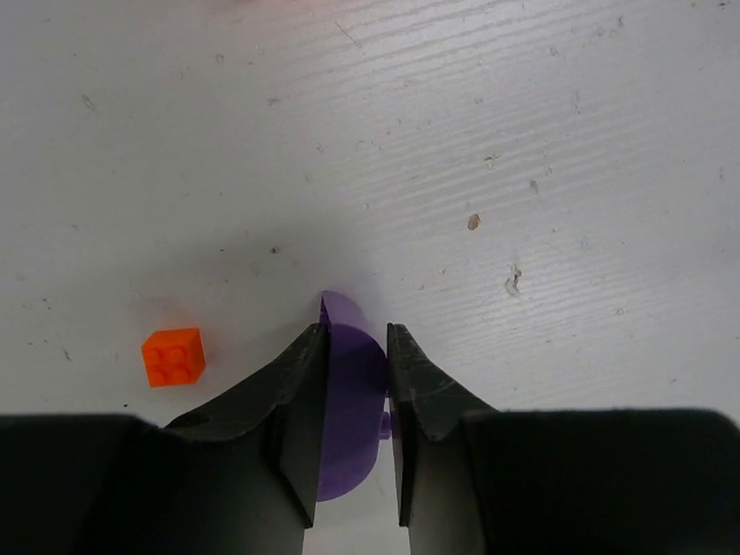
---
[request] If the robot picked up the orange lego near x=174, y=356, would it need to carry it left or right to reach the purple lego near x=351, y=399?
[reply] right
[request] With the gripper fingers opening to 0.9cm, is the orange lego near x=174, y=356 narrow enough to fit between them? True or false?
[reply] false
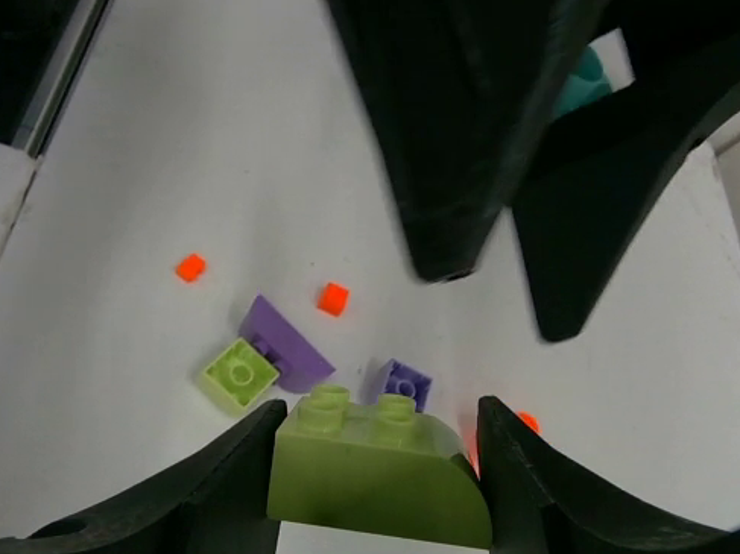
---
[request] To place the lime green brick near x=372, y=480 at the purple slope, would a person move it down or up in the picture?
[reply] up
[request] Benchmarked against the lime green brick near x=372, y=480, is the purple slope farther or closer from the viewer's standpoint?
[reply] farther
